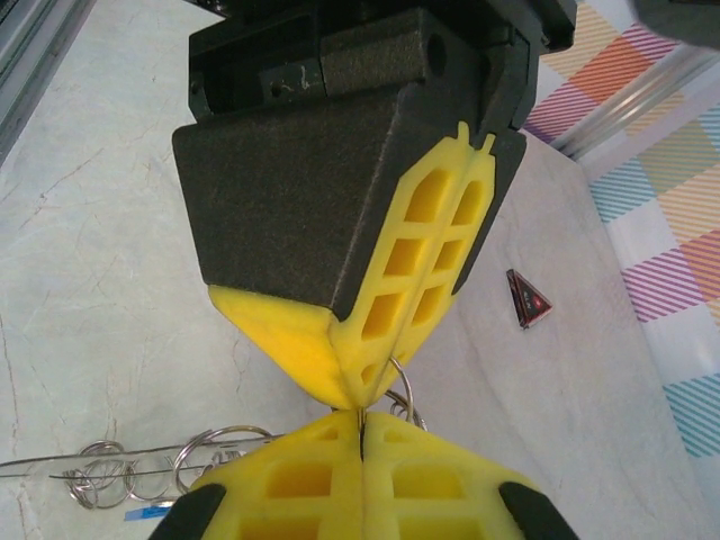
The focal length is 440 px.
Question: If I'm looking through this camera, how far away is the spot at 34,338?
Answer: 21.9 cm

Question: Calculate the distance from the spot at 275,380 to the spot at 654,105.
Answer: 74.0 cm

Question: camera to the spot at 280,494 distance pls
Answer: 7.1 cm

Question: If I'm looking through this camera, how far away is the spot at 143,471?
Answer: 21.9 cm

